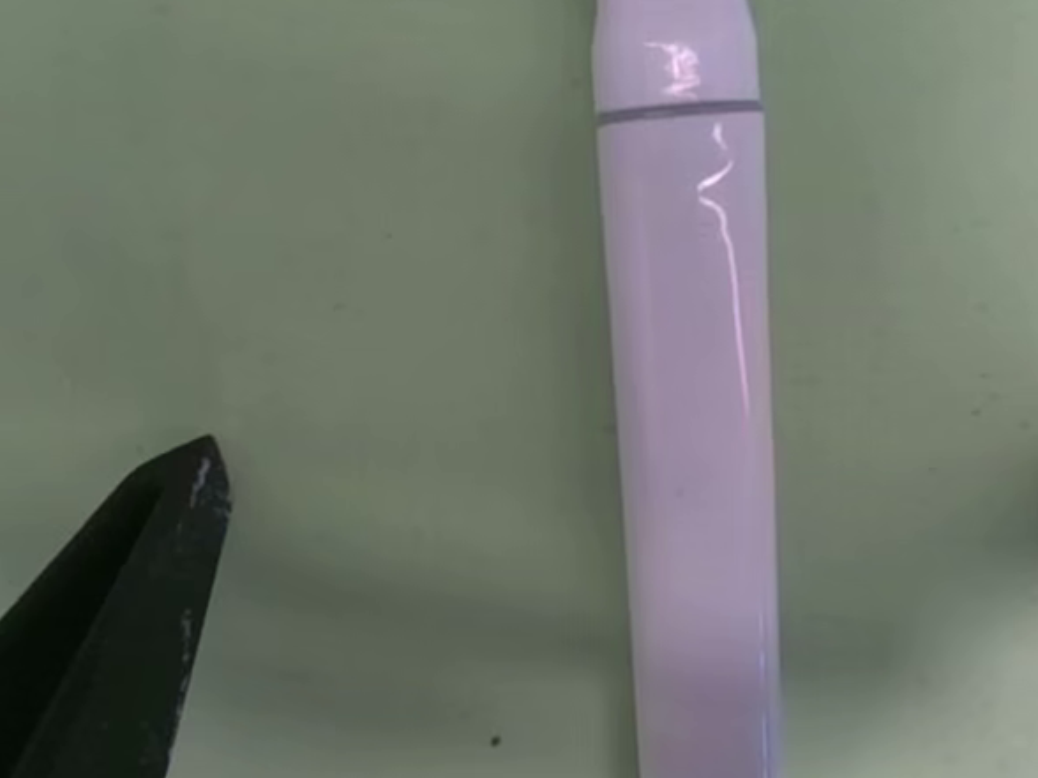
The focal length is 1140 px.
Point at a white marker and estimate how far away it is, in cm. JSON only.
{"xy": [675, 39], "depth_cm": 9.9}
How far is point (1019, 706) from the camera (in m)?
0.122
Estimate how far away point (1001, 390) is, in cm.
11.3
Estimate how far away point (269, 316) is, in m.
0.113
